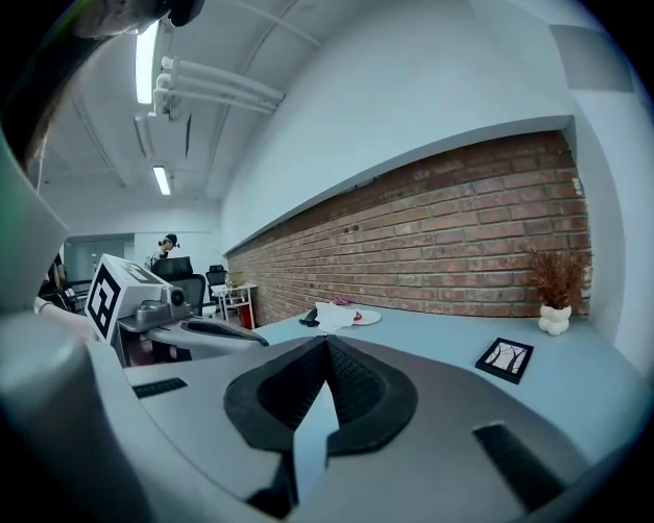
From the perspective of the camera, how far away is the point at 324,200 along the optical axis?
1.053m

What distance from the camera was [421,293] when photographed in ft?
2.091

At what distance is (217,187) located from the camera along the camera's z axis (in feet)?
11.023

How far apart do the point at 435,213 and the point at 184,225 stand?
524.0 centimetres

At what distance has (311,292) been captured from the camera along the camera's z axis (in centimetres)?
123.0

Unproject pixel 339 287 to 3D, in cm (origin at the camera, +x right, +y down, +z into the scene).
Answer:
(8.1, 16.6, 100.6)

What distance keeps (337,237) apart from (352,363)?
0.943 metres

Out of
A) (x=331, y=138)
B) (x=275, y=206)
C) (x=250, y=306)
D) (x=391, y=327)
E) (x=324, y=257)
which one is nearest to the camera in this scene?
(x=391, y=327)

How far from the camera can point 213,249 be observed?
149.82 inches

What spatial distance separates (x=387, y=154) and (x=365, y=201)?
28.7cm

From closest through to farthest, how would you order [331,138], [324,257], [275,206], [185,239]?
1. [331,138]
2. [324,257]
3. [275,206]
4. [185,239]

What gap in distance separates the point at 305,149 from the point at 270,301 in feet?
5.484

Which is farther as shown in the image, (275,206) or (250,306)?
(250,306)

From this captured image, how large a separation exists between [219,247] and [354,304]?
444.0 cm

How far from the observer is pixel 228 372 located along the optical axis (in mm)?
50

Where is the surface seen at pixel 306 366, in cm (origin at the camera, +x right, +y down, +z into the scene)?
(-1.2, 6.0, 8.1)

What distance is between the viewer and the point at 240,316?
2424mm

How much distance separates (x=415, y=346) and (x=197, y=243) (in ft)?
16.376

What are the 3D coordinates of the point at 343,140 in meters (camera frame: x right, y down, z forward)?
(0.091, -0.658, 0.721)

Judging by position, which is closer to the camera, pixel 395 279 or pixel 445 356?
pixel 445 356

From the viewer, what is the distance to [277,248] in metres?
1.617

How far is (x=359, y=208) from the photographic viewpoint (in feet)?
2.801

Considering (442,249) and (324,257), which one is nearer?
(442,249)
